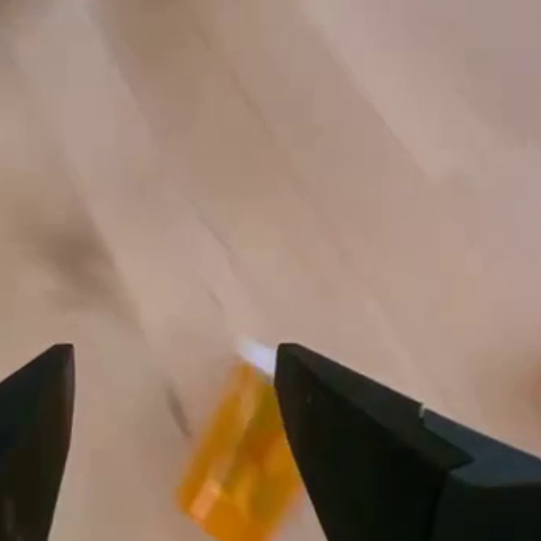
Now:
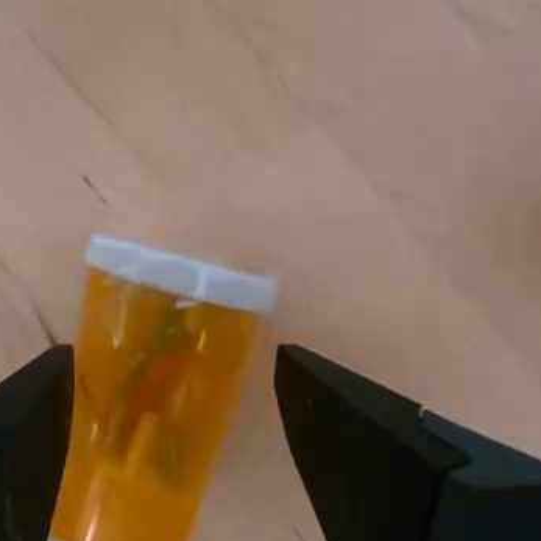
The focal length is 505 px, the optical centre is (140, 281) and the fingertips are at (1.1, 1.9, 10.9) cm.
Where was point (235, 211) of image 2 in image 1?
[307, 335]
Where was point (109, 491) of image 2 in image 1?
[218, 507]
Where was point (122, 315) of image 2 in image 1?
[254, 398]
